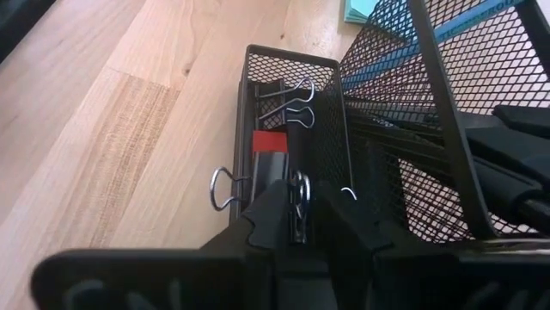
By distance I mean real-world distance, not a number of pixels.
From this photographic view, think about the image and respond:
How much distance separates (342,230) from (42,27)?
19.5 cm

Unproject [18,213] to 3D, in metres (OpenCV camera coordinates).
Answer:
(-0.115, 0.026, 0.125)

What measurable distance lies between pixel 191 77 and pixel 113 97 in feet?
0.146

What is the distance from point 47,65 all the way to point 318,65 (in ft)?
0.485

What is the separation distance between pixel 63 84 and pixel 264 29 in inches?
4.98

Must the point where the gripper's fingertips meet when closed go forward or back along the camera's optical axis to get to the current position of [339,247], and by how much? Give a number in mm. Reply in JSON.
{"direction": "back", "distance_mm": 28}

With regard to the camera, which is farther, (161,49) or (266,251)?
(161,49)

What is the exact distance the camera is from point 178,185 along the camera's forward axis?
0.145 metres

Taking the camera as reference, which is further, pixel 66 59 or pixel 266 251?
pixel 66 59

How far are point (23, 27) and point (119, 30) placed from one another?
4.9cm

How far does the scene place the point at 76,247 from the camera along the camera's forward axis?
126mm

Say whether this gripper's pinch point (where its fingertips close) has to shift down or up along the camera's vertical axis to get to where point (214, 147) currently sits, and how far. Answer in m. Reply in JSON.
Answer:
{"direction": "up", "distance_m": 0.023}

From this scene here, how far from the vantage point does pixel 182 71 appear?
16.9cm

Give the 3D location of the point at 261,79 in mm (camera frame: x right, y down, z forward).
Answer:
(-6, -41, 152)

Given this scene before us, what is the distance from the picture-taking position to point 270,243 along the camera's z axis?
6.4cm

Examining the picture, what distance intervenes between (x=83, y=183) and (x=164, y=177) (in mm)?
37

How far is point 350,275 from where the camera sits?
0.243ft

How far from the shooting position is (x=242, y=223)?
0.233ft

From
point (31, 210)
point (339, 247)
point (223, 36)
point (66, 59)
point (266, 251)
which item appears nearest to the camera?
point (266, 251)

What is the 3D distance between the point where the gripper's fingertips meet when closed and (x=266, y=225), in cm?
4.1

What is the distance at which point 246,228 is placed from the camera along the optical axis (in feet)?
0.224

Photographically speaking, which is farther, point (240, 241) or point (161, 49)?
point (161, 49)

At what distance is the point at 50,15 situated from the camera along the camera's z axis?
0.534 ft

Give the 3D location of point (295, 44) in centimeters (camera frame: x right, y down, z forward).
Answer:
(1.6, -7.8, 19.7)

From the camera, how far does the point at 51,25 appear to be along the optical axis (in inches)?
6.32

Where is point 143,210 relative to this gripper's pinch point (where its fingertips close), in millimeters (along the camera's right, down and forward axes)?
(-74, 9, 28)

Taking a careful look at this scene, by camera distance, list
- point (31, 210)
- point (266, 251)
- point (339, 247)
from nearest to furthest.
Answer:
point (266, 251) → point (339, 247) → point (31, 210)
